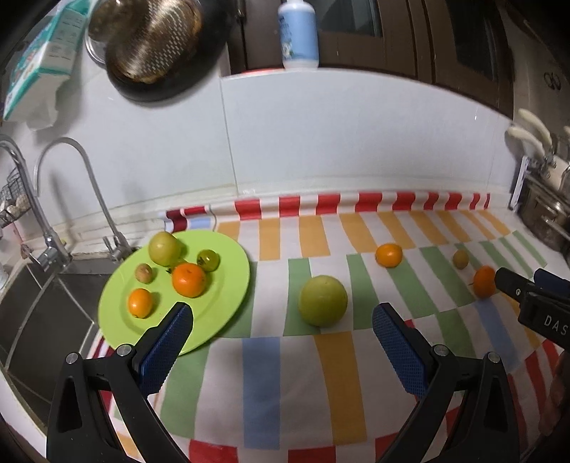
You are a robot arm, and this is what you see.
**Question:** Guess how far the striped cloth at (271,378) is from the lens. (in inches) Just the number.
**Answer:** 6.5

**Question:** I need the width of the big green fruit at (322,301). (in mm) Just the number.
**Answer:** 47

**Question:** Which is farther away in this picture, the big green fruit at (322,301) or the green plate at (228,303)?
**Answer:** green plate

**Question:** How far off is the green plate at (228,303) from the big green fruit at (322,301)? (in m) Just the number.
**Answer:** 0.097

